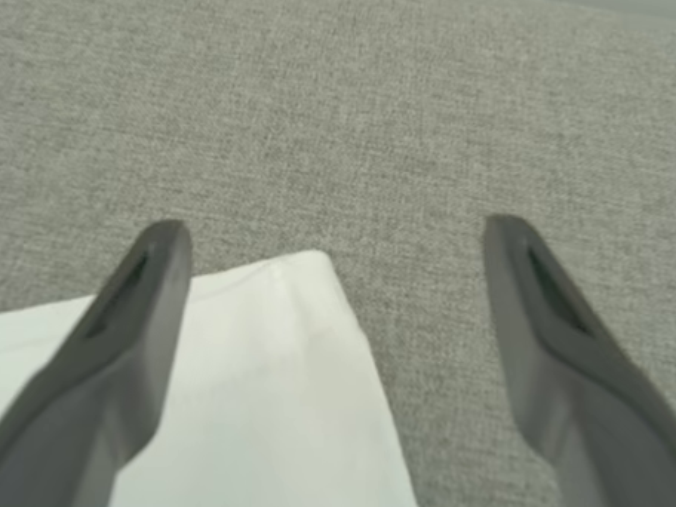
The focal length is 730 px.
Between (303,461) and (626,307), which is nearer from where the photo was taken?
(303,461)

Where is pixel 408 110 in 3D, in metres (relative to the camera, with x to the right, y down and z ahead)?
(0.018, -0.035, 0.178)

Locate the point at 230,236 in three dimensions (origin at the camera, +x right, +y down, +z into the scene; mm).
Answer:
(-22, -4, 153)

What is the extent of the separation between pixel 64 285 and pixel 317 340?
51mm

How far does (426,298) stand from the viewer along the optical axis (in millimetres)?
151

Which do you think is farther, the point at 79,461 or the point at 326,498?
the point at 326,498

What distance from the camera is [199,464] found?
5.15 inches

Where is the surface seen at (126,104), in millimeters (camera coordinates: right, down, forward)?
(-50, -35, 169)

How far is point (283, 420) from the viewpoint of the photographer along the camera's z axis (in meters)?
0.14

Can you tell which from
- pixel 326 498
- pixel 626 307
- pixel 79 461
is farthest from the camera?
pixel 626 307

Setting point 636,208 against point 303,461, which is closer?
point 303,461

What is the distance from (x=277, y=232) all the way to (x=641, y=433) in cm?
9.3

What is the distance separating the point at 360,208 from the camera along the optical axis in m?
0.16

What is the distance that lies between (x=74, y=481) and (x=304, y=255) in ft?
0.28

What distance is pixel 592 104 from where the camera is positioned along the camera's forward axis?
187 millimetres

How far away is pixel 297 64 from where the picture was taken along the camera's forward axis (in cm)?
18.3

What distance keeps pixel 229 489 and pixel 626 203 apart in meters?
0.11

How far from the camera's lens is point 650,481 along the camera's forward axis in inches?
2.86

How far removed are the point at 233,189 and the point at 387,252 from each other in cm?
3.6

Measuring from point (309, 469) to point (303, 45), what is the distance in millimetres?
108

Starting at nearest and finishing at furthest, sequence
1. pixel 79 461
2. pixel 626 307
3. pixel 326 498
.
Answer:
pixel 79 461
pixel 326 498
pixel 626 307

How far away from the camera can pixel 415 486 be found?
0.13 metres

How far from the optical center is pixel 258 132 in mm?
168
